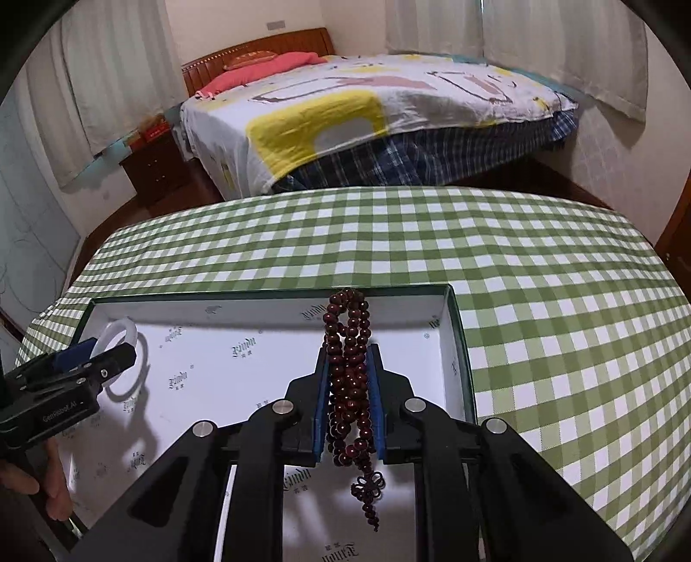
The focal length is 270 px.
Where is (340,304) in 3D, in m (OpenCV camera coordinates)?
(-0.004, 0.007, 0.134)

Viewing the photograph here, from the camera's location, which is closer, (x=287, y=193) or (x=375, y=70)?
(x=287, y=193)

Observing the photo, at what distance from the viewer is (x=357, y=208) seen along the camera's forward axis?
271mm

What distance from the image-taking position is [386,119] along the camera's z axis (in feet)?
1.194

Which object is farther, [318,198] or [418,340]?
[318,198]

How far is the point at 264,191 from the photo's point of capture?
1.050 ft

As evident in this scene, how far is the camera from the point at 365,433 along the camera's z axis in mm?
102

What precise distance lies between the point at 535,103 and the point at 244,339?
1.082m

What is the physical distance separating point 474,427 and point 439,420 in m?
0.014

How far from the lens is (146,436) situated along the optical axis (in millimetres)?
126

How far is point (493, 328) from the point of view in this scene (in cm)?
15.2

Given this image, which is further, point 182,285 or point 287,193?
point 287,193

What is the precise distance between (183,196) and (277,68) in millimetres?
1120

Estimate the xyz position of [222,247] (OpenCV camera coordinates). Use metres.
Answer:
(-0.140, -0.047, 0.266)

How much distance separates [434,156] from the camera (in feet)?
1.516

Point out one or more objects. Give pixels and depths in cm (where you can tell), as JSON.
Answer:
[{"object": "box", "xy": [454, 320], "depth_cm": 12.5}, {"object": "bed", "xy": [367, 117], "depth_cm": 34.9}, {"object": "dark red bead string", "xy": [349, 381]}, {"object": "dark wooden nightstand", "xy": [151, 169], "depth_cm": 139.5}]

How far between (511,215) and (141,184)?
7.245 feet

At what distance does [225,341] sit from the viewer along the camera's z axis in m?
0.168
